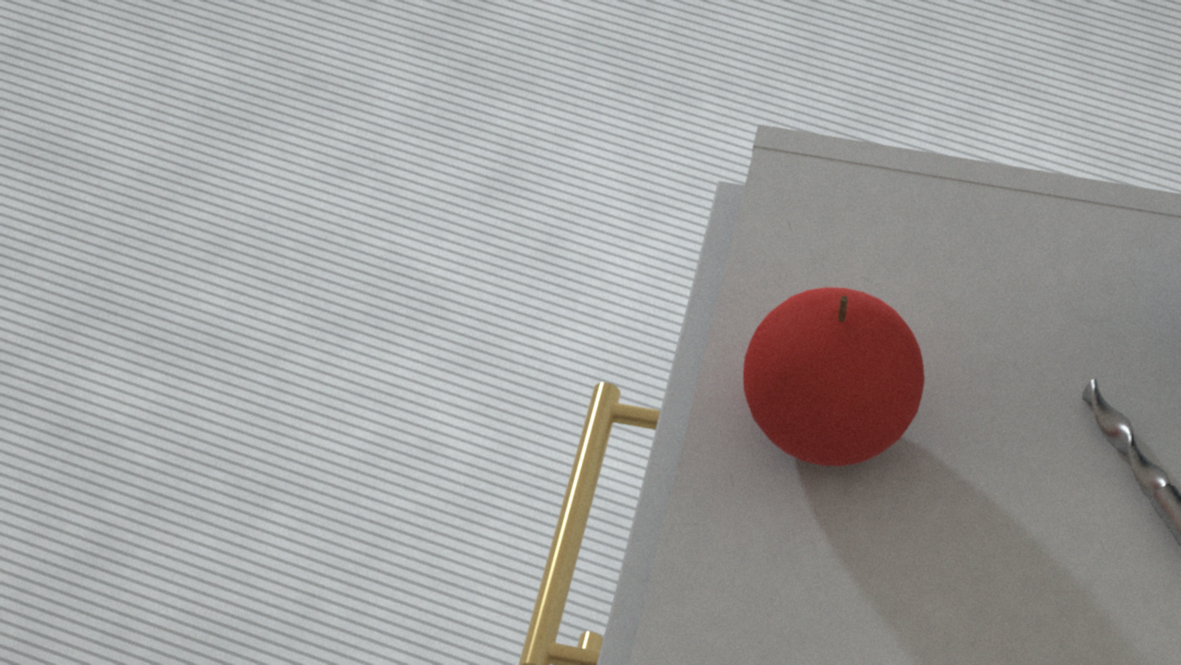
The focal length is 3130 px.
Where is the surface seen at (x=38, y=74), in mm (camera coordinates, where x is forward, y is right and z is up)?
(2168, -382, 178)

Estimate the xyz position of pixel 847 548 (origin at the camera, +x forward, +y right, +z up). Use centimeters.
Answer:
(106.7, 8.8, -7.4)

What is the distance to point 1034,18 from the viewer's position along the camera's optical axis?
2.25m

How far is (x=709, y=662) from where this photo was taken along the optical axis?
3.387ft

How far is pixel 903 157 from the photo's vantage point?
1200 mm

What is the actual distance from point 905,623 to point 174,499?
93.7cm

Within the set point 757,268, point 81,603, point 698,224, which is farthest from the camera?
point 698,224

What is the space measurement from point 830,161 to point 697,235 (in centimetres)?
88.6

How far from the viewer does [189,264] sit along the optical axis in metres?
2.05

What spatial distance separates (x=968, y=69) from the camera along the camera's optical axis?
2.21m

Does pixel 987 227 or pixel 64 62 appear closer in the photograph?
pixel 987 227

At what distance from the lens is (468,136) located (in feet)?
7.03

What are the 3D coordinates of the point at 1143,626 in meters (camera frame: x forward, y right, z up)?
(1.049, 0.185, -0.099)

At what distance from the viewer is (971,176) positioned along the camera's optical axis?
3.918 feet

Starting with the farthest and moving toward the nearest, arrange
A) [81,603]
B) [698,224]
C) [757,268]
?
[698,224]
[81,603]
[757,268]

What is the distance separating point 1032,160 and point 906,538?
1.11 metres

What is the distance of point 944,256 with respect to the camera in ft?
3.82

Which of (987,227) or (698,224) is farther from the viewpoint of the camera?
(698,224)

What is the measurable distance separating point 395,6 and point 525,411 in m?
0.40

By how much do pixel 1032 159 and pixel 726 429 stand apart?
1086 mm

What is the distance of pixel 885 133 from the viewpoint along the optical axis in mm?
2159

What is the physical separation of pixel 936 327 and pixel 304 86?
1.09 m

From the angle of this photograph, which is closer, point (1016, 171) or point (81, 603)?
point (1016, 171)
